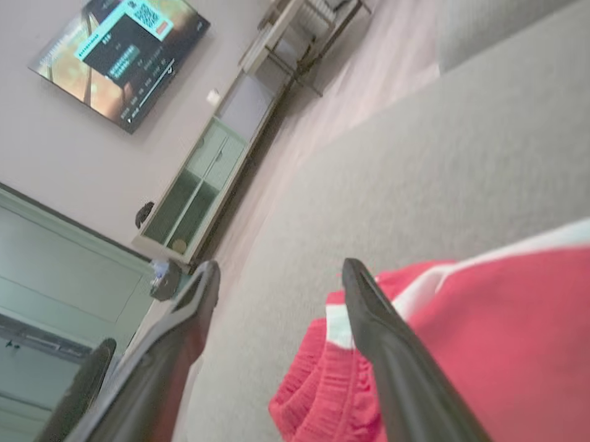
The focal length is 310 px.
Q: Estimate the distance between the camera and the surface at (20, 332). Round it.
A: ~2.2m
Q: The surface at (422, 59) vs the surface at (456, 257), which is nearer the lens?
A: The surface at (456, 257)
Q: So how far away from us is the surface at (276, 28) in this picture? Round it.
A: ~1.8m
